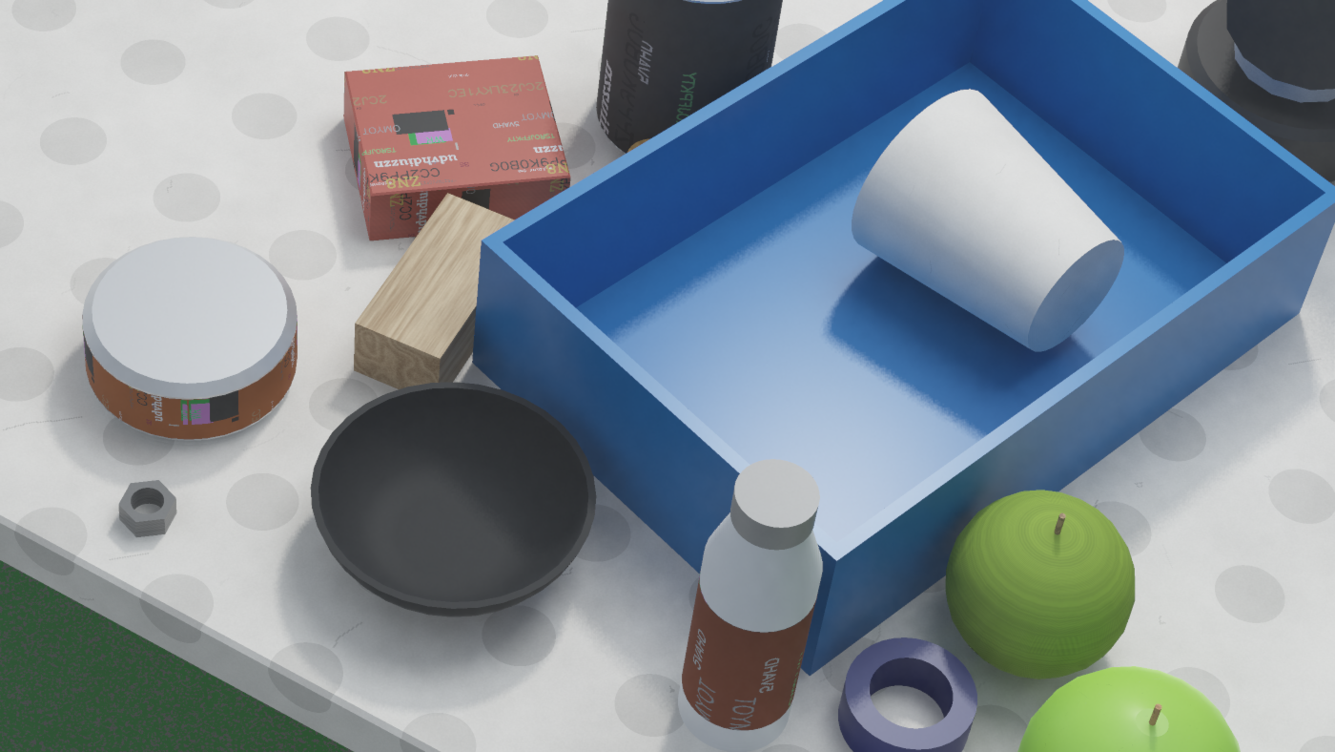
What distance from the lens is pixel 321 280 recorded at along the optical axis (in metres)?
1.276

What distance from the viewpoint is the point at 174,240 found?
4.052ft

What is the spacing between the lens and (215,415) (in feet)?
3.940

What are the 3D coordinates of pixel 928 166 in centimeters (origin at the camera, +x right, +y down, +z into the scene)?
(10.7, -8.6, 124.7)

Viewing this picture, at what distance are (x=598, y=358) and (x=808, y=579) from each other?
14.6 centimetres

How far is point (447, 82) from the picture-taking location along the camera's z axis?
51.81 inches

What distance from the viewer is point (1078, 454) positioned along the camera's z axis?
1230 mm

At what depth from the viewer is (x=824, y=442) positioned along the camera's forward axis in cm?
124.2

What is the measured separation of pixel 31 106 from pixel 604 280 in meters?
0.265

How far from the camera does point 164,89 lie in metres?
1.338

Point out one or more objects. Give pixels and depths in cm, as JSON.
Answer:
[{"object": "block", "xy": [427, 302], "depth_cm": 123.4}]

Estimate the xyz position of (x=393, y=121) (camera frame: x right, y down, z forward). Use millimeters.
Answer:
(-117, -108, 1298)

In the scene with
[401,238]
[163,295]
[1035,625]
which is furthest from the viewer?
[401,238]

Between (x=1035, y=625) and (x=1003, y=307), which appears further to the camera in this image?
(x=1003, y=307)

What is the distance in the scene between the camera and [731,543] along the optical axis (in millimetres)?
1069

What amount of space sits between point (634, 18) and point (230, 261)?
0.198 meters

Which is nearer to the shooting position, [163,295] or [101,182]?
[163,295]

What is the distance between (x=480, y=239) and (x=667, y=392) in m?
0.143
